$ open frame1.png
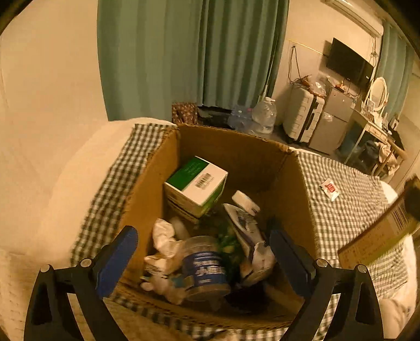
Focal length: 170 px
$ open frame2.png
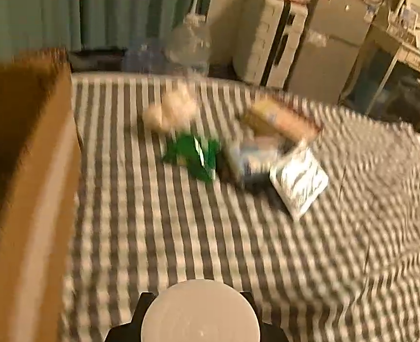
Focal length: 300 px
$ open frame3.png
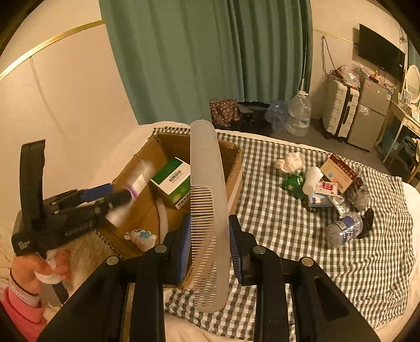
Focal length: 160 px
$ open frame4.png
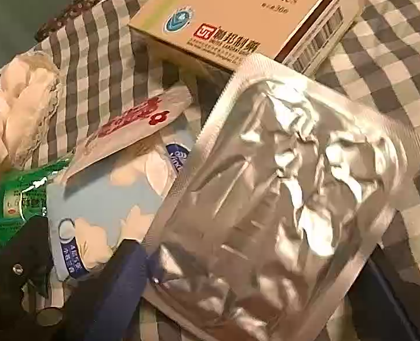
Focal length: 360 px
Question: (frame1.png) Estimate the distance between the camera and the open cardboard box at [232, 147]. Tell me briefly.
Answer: Approximately 296 millimeters.

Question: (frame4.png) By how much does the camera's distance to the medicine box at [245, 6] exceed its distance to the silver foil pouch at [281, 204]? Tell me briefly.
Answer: Around 41 millimeters deeper.

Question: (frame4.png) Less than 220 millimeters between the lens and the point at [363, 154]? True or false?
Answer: true

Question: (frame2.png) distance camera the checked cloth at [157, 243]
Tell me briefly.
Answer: 290 millimeters, roughly.

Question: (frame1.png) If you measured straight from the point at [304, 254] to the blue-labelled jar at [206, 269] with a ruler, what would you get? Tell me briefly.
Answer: About 152 millimeters, straight-line.

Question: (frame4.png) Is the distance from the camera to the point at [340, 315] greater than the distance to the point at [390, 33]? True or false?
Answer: false

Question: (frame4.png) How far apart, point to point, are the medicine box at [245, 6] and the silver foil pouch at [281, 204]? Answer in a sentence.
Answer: I'd say 92 millimeters.

